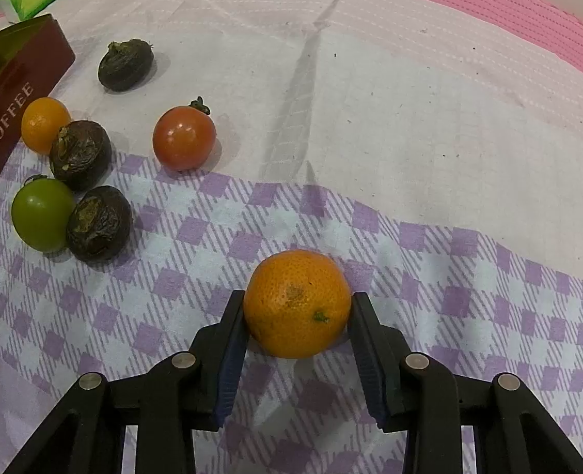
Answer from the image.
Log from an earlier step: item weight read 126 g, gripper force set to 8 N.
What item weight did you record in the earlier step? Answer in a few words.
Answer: 126 g
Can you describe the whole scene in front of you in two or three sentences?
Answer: My black gripper is at the bottom of the view, with a round orange fruit-like item between its fingers. Below is a pale cloth with a purple and white checked area. To the upper left are several small round items in dark, green, orange and red colours, near the edge of a brown object with green inside.
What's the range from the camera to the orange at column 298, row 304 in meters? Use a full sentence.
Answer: The picture puts the orange at column 298, row 304 at a depth of 0.099 m.
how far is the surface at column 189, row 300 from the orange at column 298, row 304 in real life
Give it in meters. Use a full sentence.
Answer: The vector from the orange at column 298, row 304 to the surface at column 189, row 300 has a length of 0.056 m.
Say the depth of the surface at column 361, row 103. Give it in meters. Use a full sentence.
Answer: The range from the camera to the surface at column 361, row 103 is 0.166 m.
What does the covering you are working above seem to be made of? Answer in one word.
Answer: Fabric
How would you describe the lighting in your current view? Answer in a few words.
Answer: Soft and fairly even
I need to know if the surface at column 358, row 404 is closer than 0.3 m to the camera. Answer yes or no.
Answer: Yes
